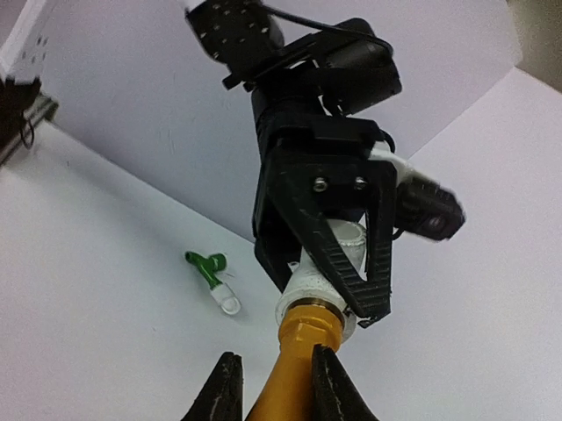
viewer distance to the surface at column 383, row 151	158 millimetres.
depth reading for the surface at column 32, row 93	329 millimetres.
the surface at column 72, row 329 distance from lens	315 millimetres.
camera depth of the surface at column 253, row 365	522 millimetres.
distance from camera to the surface at column 91, row 16	408 millimetres.
the surface at column 385, row 331 depth value	593 millimetres.
